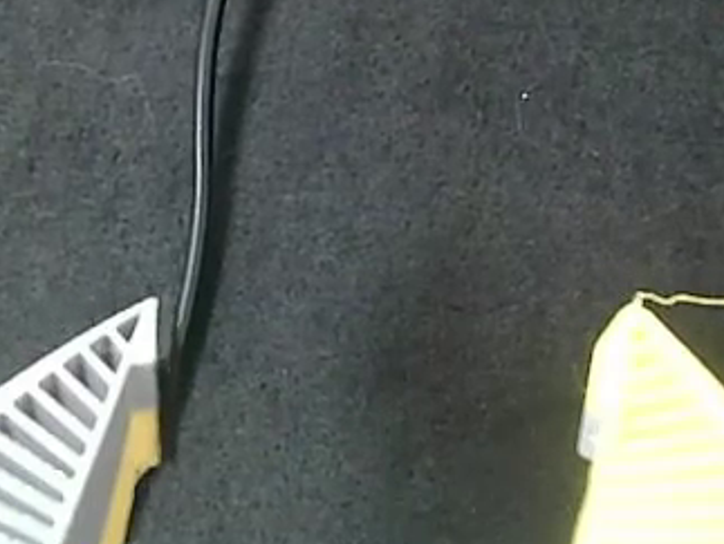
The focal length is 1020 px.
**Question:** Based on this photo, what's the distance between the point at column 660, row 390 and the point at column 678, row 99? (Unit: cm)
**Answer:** 6.6

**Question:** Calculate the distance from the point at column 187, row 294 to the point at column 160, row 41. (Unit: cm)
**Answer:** 4.8

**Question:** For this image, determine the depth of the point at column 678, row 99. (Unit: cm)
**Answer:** 17.1

